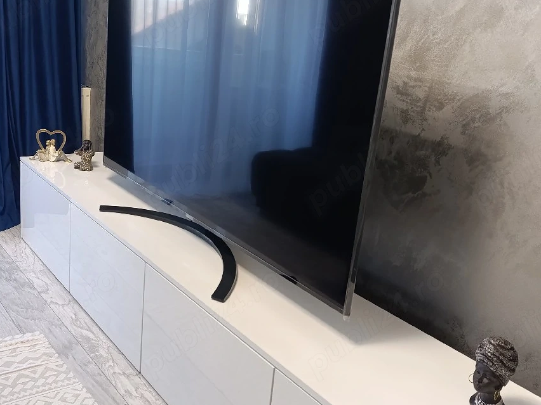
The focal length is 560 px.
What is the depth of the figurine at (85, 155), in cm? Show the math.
Edge pixels: (85, 139), (85, 171)
Physical size ≈ 14.4 cm
Size in pixels = 171 − 139 = 32 px
Depth = focal length × physical size / size in pixels = 560 × 14.4 / 32 = 252.0 cm
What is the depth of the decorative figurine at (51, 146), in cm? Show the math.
Edge pixels: (31, 159), (71, 159)
Physical size ≈ 18.9 cm
Size in pixels = 71 − 31 = 40 px
Depth = focal length × physical size / size in pixels = 560 × 18.9 / 40 = 264.6 cm
